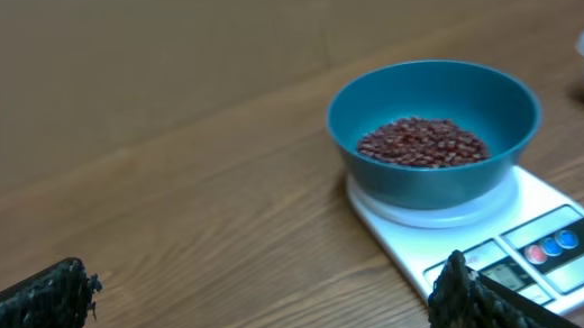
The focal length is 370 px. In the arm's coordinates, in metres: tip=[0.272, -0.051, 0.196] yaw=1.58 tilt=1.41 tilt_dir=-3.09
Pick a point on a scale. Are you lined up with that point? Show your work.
Scale: pixel (530, 238)
Spot straight below the gripper: below the image
Offset right in the image: about 0.171 m
Offset up in the image: about 0.134 m
Image right, in the arm's axes = (cos(yaw), sin(yaw)) = (cos(1.58), sin(1.58)) = (-0.009, 1.000)
Image up, in the arm's axes = (-sin(yaw), cos(yaw)) = (-1.000, -0.009)
Move = offset right * image right + offset up * image up = 0.171 * (-0.009, 1.000) + 0.134 * (-1.000, -0.009) = (-0.136, 0.170) m
Target = tip + move = (0.272, -0.051) + (-0.136, 0.170) = (0.136, 0.119) m
Distance to move = sqrt((-0.136)^2 + 0.170^2) = 0.218 m
Lined up (within 0.02 m)? 0.218 >= 0.02, so no
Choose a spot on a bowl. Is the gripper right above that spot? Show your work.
Bowl: pixel (458, 91)
Spot straight below the gripper: below the image
Offset right in the image: about 0.167 m
Offset up in the image: about 0.271 m
Image right, in the arm's axes = (cos(yaw), sin(yaw)) = (cos(1.58), sin(1.58)) = (-0.009, 1.000)
Image up, in the arm's axes = (-sin(yaw), cos(yaw)) = (-1.000, -0.009)
Move = offset right * image right + offset up * image up = 0.167 * (-0.009, 1.000) + 0.271 * (-1.000, -0.009) = (-0.273, 0.165) m
Target = tip + move = (0.272, -0.051) + (-0.273, 0.165) = (-0.001, 0.114) m
Distance to move = sqrt((-0.273)^2 + 0.165^2) = 0.319 m
Lined up (within 0.02 m)? 0.319 >= 0.02, so no
